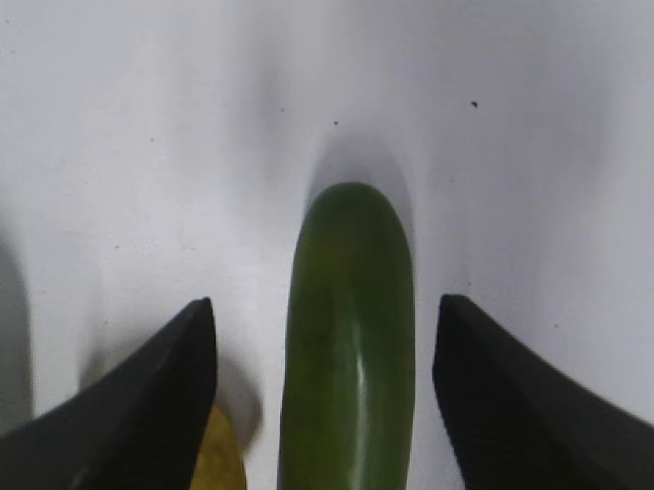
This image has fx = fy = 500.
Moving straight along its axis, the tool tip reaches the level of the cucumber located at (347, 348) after 2 cm.
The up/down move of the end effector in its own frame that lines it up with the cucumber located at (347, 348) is 2 cm down.
